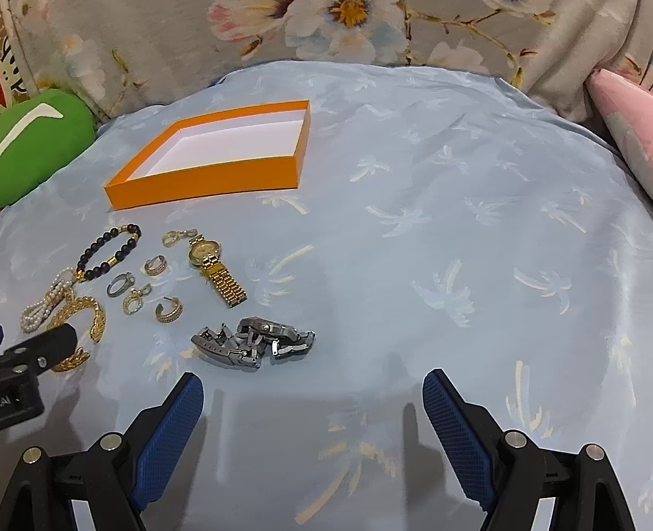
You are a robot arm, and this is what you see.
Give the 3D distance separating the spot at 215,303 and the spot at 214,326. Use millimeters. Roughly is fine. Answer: Approximately 18 mm.
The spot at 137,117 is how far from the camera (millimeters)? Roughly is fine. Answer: Approximately 511 mm.
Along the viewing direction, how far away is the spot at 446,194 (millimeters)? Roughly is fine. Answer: Approximately 254 mm.
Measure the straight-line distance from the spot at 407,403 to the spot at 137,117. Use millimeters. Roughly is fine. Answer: Approximately 683 mm.
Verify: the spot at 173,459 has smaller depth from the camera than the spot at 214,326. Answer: Yes.
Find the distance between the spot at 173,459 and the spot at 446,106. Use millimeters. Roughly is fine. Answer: Approximately 487 mm.
